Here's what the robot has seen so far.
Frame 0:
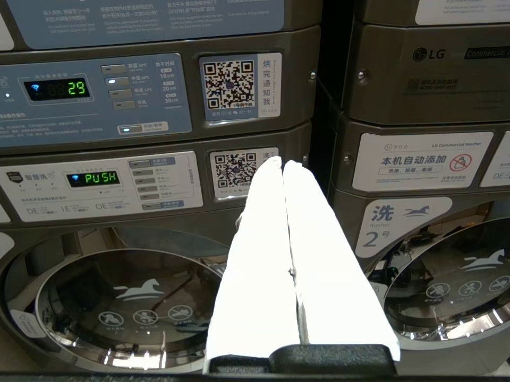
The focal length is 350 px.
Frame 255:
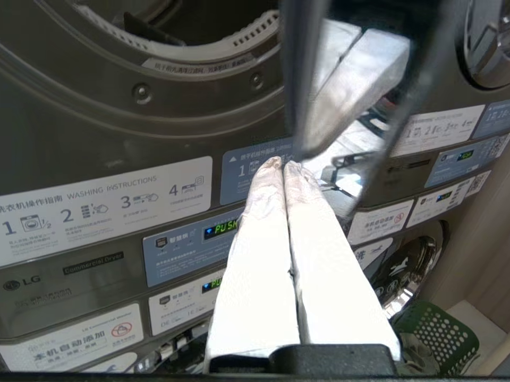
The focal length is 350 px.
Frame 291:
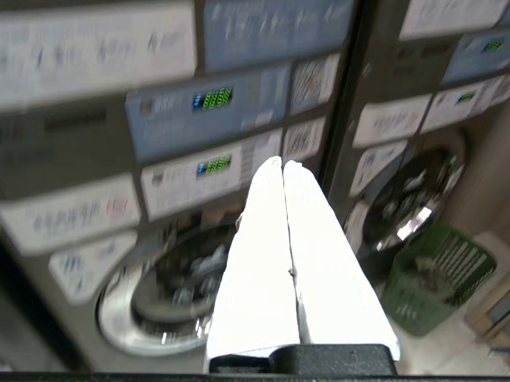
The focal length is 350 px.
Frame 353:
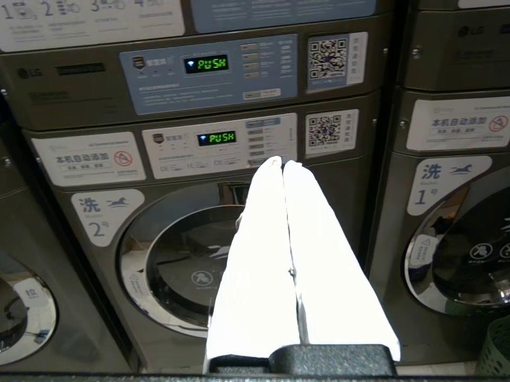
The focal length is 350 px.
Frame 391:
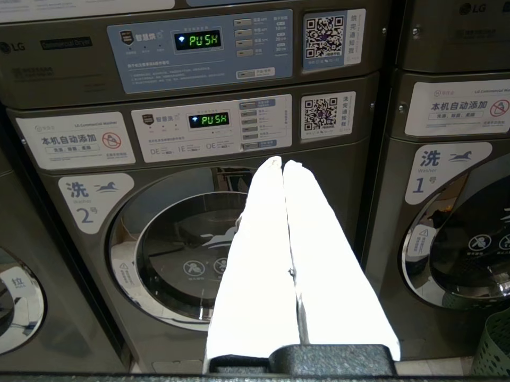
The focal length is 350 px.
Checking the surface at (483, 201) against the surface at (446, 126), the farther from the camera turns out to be the surface at (483, 201).
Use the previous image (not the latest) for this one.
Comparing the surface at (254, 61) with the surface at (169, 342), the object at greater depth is the surface at (169, 342).
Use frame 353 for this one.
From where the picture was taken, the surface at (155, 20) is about 52.0 cm away.
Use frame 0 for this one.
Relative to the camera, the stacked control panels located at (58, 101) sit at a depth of 41.8 cm.
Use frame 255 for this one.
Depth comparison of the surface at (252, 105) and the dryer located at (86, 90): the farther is the surface at (252, 105).
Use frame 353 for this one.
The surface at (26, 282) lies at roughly 84.1 cm from the camera.
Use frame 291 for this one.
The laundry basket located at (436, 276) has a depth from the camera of 151.0 cm.
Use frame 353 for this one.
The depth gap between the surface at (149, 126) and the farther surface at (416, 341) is 49.1 cm.
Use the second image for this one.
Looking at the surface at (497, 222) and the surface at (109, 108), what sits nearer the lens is the surface at (109, 108).
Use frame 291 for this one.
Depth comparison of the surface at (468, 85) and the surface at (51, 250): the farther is the surface at (468, 85).
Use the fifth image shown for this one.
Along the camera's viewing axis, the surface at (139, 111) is 59.9 cm out.
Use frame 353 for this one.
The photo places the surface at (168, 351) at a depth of 105.2 cm.
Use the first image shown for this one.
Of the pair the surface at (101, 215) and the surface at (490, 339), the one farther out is the surface at (490, 339).
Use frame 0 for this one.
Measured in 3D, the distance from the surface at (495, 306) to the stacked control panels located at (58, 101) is 104.5 cm.
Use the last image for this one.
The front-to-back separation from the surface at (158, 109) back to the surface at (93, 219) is 13.5 cm.
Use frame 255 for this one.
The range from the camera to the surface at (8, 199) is 36.5 cm.
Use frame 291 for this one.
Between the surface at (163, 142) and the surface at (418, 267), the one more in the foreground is the surface at (163, 142).
